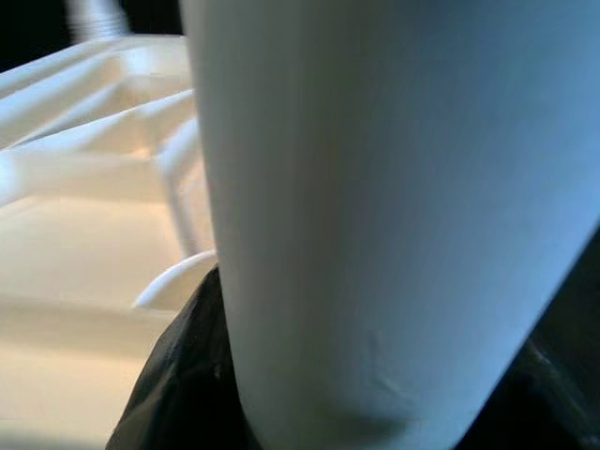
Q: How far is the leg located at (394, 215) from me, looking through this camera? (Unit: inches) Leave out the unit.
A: 1.8
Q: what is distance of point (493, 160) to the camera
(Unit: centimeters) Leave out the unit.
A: 4.3
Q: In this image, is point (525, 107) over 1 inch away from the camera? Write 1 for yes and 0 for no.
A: 1
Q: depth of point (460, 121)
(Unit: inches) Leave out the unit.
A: 1.6
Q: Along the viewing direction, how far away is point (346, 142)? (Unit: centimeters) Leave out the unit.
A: 4.2
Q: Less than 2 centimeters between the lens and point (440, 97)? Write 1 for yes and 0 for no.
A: 0
